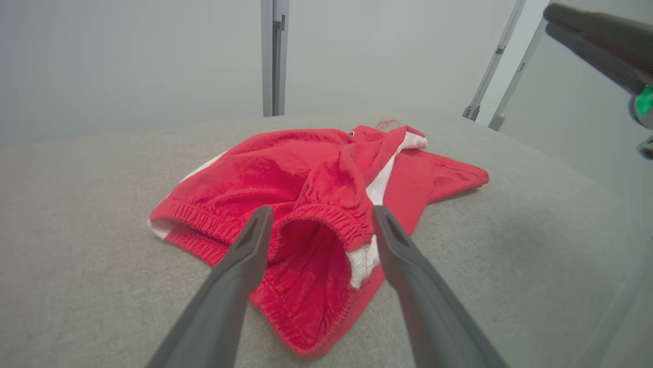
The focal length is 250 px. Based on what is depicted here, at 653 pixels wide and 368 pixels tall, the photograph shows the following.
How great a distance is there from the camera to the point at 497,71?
111.0 centimetres

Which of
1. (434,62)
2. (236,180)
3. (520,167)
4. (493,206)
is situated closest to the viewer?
(236,180)

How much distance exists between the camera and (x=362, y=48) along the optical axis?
0.773 meters

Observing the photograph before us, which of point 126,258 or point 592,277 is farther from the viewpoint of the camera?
point 592,277

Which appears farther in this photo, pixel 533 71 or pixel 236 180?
pixel 533 71

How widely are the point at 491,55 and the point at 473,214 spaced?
1.134 metres

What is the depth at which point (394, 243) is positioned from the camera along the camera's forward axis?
0.260ft

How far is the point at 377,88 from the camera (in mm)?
892

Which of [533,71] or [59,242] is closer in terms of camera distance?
[59,242]

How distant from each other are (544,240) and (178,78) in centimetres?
70.9

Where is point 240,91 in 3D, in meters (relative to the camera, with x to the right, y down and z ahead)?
(-0.226, -0.225, 0.658)

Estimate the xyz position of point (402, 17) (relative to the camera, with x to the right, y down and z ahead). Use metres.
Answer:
(0.239, -0.502, 0.776)

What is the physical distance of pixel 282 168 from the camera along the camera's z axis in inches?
9.16

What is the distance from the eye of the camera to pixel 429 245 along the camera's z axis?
0.226 meters

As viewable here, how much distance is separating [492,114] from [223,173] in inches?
51.08

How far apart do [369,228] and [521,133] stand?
121.7 centimetres

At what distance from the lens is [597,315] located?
7.86 inches

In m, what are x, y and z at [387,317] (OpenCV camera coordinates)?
(0.042, 0.096, 0.172)

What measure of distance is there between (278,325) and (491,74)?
4.498ft

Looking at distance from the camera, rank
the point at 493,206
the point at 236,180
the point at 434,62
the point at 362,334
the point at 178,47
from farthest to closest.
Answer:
the point at 434,62, the point at 178,47, the point at 493,206, the point at 236,180, the point at 362,334

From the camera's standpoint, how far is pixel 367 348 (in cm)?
15.6

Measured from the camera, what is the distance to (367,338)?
6.33 inches

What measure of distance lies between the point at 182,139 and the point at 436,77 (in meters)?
0.981
